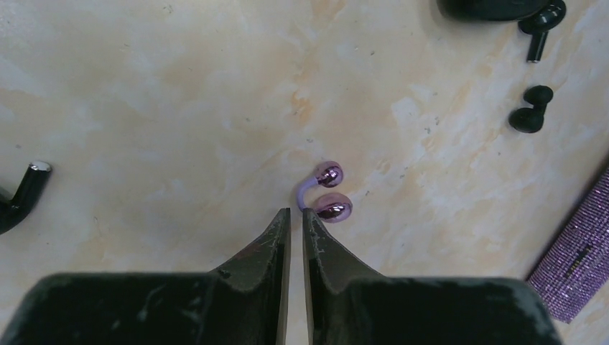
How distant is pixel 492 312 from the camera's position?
0.104ft

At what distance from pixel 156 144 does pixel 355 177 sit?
95 millimetres

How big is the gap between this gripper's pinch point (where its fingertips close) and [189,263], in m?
0.057

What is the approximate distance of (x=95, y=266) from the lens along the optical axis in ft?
0.444

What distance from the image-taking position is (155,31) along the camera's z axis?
110 millimetres

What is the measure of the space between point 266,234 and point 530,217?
21.8 centimetres

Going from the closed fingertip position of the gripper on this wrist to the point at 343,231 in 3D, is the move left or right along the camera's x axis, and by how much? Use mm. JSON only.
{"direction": "right", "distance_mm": 26}

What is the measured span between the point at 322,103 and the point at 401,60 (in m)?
0.043

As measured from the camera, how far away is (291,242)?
0.162 meters

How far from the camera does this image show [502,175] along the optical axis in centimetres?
20.0

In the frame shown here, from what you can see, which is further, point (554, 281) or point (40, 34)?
point (554, 281)

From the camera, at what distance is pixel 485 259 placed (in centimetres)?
23.1

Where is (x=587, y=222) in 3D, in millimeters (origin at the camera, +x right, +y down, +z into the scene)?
(208, 35, 225)

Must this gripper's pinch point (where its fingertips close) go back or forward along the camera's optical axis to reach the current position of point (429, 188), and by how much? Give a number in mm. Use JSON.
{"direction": "forward", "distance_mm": 34}

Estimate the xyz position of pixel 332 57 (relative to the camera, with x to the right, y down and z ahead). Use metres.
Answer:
(0.012, -0.050, 0.134)

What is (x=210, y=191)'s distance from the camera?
0.139 metres

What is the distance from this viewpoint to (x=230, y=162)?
13.7 cm

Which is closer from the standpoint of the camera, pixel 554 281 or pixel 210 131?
pixel 210 131

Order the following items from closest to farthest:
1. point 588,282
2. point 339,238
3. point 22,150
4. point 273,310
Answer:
point 273,310 < point 22,150 < point 339,238 < point 588,282

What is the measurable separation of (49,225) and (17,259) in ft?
0.063

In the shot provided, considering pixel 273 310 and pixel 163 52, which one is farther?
pixel 163 52

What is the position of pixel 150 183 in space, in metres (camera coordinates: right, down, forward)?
(-0.065, 0.004, 0.130)

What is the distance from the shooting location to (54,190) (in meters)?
0.119

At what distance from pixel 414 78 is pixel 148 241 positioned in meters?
0.147

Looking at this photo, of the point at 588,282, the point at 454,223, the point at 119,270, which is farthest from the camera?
the point at 588,282

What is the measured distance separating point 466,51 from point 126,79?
0.155m

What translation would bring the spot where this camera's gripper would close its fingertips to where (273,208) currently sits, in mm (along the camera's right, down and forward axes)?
(-12, -4, 5)
